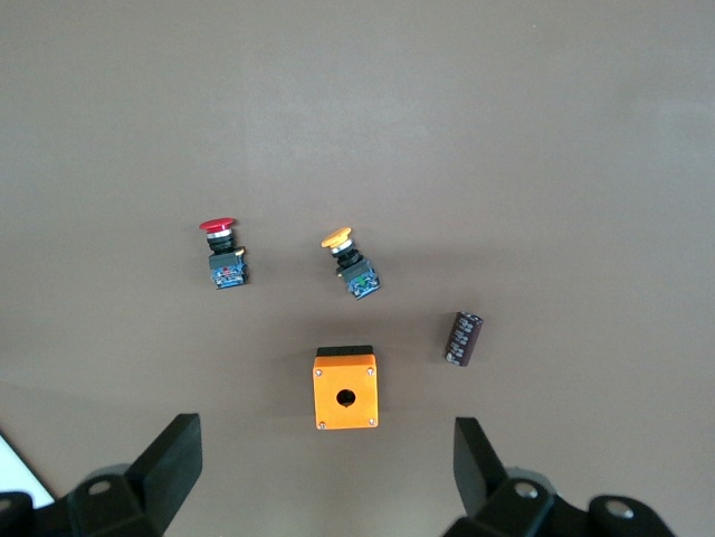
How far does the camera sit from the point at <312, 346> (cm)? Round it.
55 cm

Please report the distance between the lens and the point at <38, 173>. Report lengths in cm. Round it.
50 cm

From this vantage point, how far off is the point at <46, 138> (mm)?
488 mm

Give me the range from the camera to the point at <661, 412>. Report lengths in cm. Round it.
58 cm

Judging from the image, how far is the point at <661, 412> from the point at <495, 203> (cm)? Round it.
37 cm

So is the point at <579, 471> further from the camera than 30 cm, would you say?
yes

